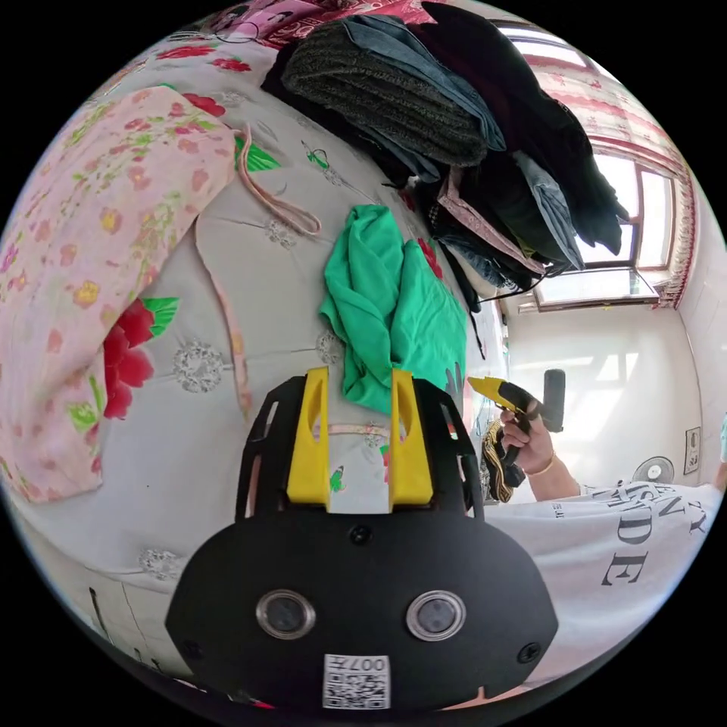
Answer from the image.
What distance separates point (503,292) from the camera?
a. 0.348 meters
b. 0.597 meters
c. 1.022 meters
=> b
What distance separates the flowered white bedspread near (190,394) from the camera?
a. 0.185 meters
b. 0.065 meters
c. 0.109 meters
d. 0.038 meters
=> c
What distance separates point (316,207) from the camera?
a. 0.198 meters
b. 0.138 meters
=> a
What distance separates point (404,357) from the camera?
a. 0.102 meters
b. 0.222 meters
c. 0.046 meters
=> b
